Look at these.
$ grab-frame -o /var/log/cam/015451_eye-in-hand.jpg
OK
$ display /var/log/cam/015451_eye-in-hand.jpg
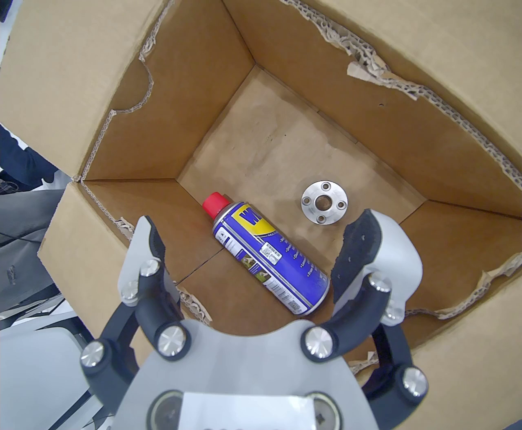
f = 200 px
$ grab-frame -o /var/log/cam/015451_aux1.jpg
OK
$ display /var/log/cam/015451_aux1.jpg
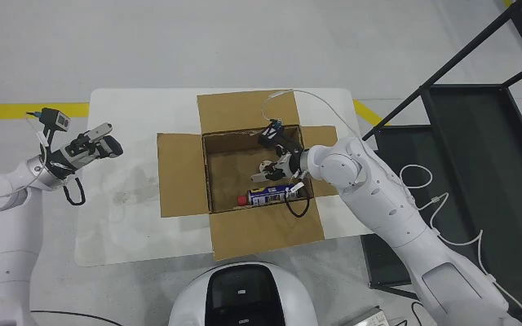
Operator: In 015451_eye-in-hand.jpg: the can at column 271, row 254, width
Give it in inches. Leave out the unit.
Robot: 2.5
